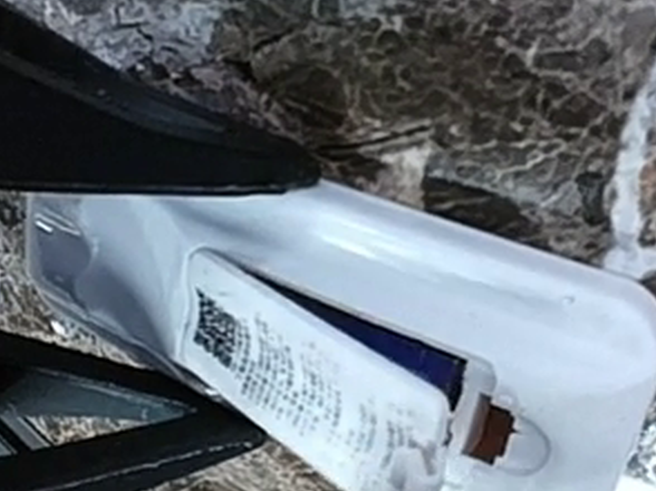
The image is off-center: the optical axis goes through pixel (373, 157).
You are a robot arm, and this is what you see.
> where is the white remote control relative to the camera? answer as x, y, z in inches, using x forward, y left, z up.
[4.4, -0.4, -0.6]
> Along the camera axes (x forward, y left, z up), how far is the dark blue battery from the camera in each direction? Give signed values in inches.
[4.3, -0.1, -1.1]
